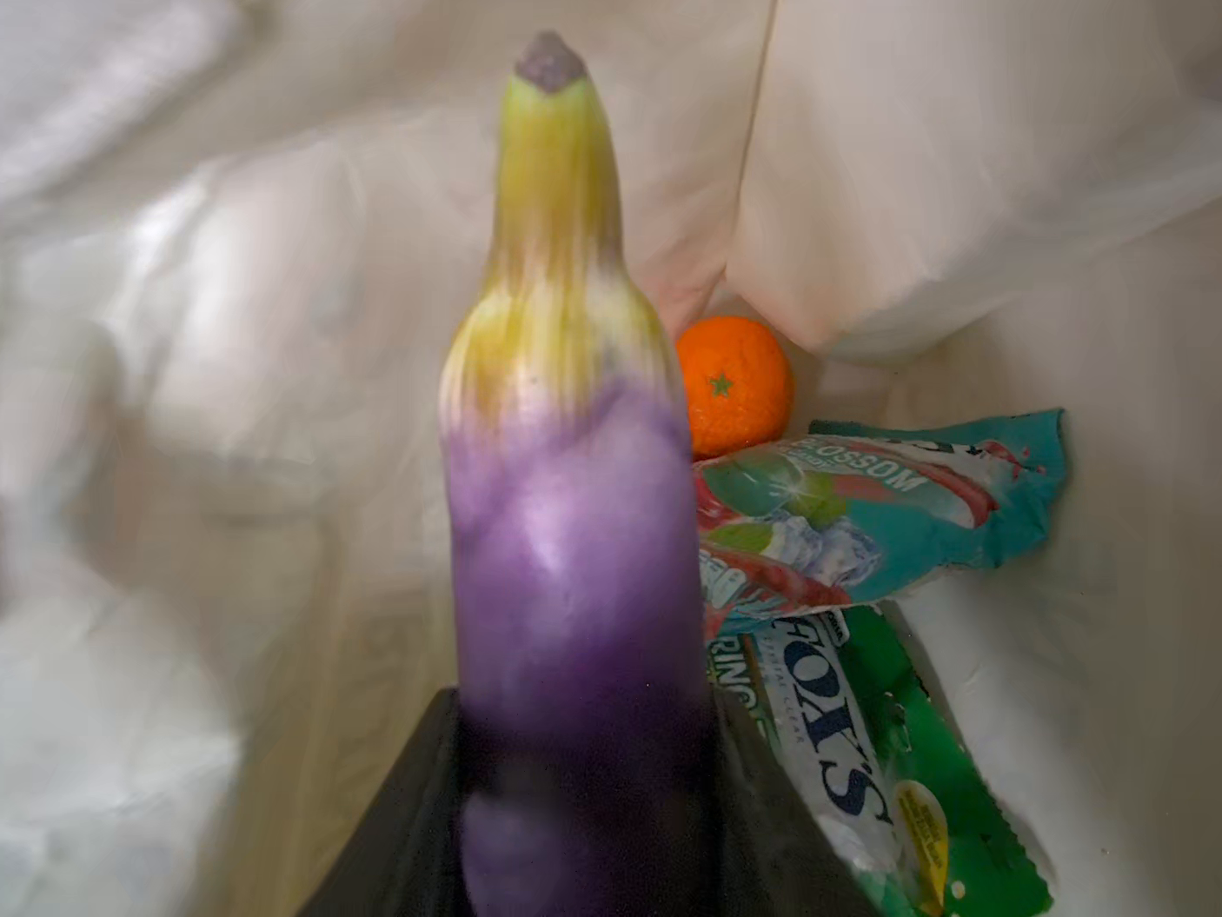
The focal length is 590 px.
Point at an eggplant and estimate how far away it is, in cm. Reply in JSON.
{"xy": [575, 562], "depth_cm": 7.2}
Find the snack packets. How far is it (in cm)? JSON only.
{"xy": [893, 506], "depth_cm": 17.8}
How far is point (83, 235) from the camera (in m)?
0.077
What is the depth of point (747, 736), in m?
0.077
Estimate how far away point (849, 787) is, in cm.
18.1
